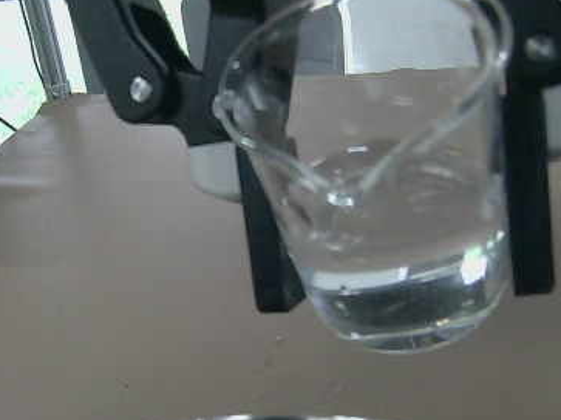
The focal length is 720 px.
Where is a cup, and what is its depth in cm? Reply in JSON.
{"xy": [377, 158], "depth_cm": 12.3}
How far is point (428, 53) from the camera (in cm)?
12.6
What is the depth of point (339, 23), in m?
0.132
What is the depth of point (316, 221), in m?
0.131
